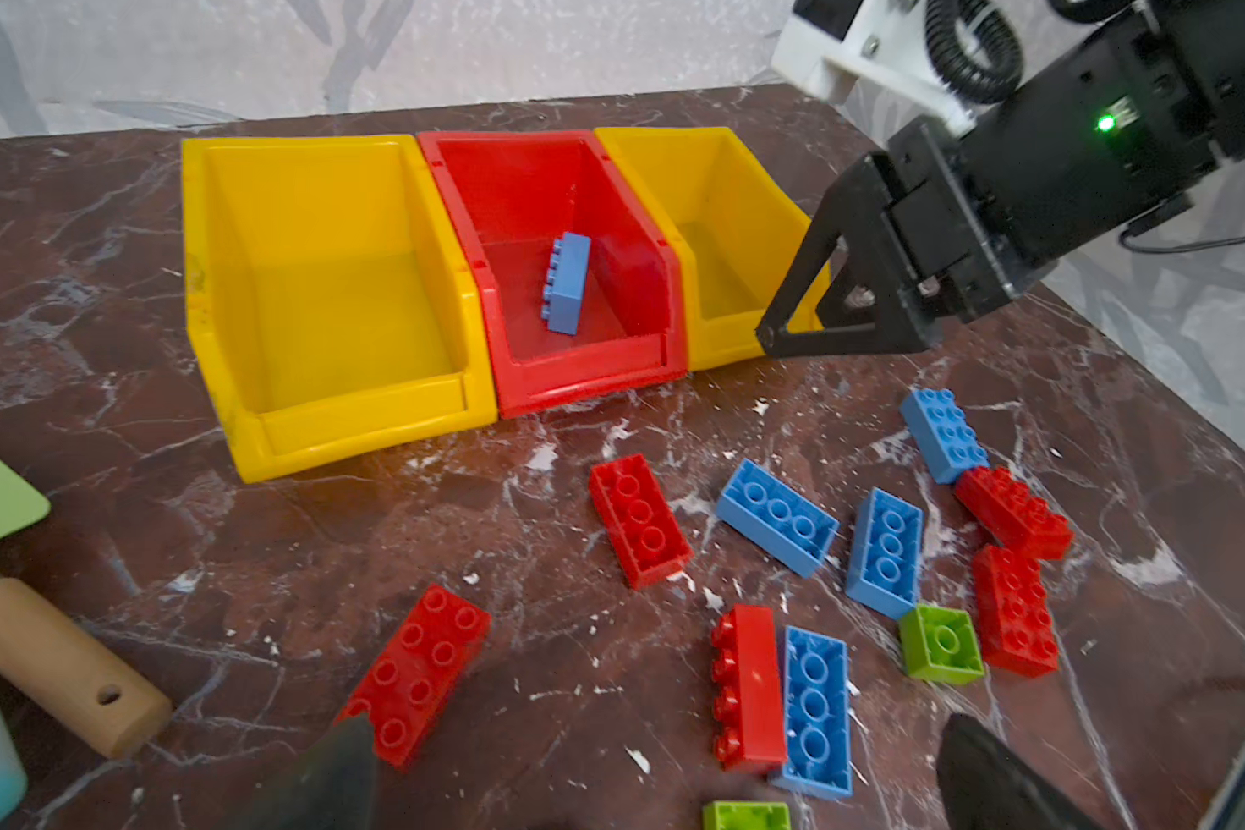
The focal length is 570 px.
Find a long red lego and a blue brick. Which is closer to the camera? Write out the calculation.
Long red lego: pixel (418, 667), depth: about 24.3 cm
Blue brick: pixel (762, 508), depth: about 33.2 cm
Depths: 24.3 < 33.2
Answer: long red lego
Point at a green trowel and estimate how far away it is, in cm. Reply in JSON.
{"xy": [102, 701], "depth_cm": 21.1}
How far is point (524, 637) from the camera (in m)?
0.28
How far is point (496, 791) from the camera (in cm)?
24.0
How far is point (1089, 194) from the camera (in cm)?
18.3
